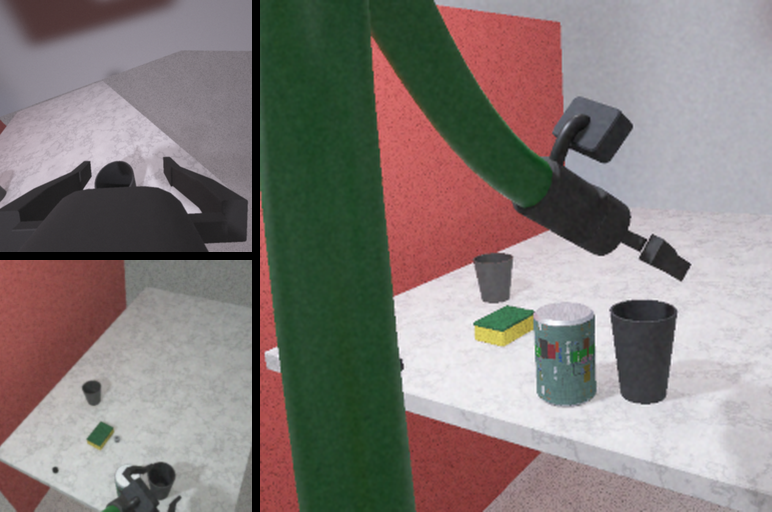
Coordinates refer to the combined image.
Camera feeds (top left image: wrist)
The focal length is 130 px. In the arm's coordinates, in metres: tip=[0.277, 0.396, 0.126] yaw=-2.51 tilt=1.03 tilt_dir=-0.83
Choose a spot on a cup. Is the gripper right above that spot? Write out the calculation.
Cup: pixel (115, 176)
Going straight down, the gripper lands at: (149, 219)
Gap right in the image ≈ -0.060 m
Gap up in the image ≈ 0.071 m
Image right, in the arm's axes = (cos(yaw), sin(yaw)) = (cos(-2.51), sin(-2.51)) = (-0.807, -0.590)
Image up, in the arm's axes = (-sin(yaw), cos(yaw)) = (0.590, -0.807)
Move = gap right · image right + gap up · image up = -0.060 · (-0.807, -0.590) + 0.071 · (0.590, -0.807) = (0.090, -0.022) m
Goal = tip + move = (0.277, 0.396) + (0.090, -0.022) = (0.367, 0.374) m
Distance to move = √(0.090² + (-0.022)²) = 0.093 m
Lined up (within 0.02 m)? 0.093 ≥ 0.02, so no
